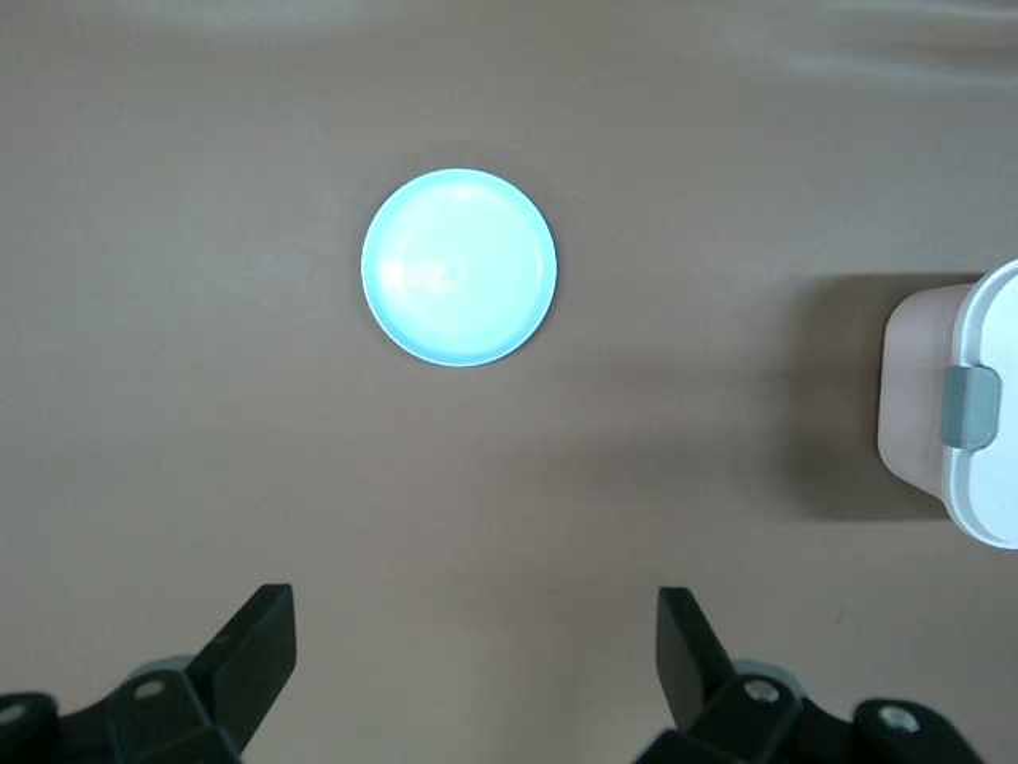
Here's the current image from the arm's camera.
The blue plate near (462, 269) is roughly 0.188 metres across.
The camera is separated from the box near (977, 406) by 0.477 metres.
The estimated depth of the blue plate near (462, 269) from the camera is 0.597 metres.
